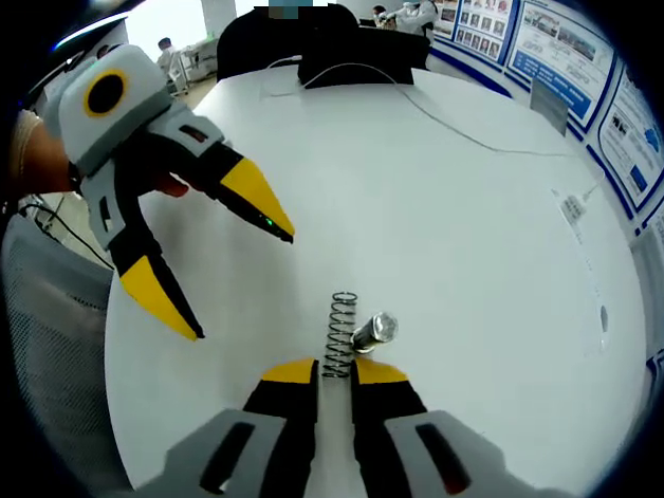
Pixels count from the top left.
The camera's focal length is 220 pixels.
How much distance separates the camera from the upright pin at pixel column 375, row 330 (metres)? 0.077 metres from the camera.
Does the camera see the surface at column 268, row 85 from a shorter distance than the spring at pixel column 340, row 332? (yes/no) no
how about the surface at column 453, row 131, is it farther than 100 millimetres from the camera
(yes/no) yes
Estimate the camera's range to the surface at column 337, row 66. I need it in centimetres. About 29.5 centimetres.
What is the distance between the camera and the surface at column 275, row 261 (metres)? Maybe 0.154 metres.
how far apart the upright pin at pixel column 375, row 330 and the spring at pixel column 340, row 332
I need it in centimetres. I get 5.8 centimetres.
